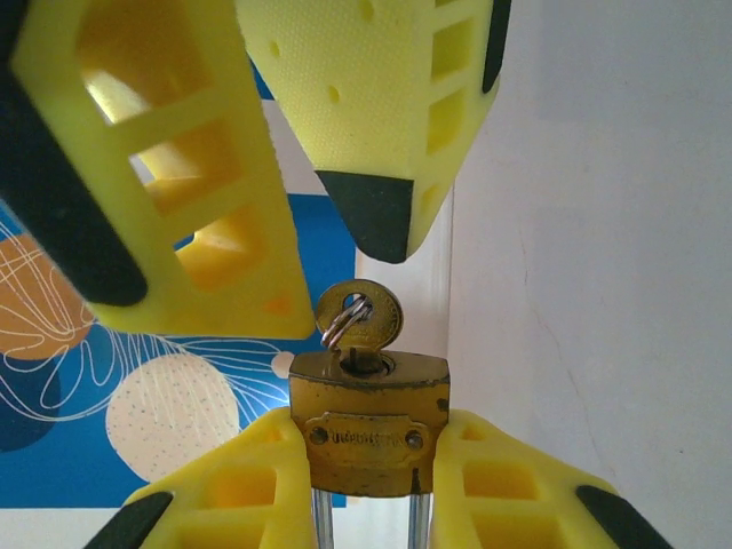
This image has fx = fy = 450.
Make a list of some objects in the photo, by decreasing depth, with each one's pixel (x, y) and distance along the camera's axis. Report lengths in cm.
brass key: [359, 318]; 8.2 cm
metal key ring: [360, 309]; 8.1 cm

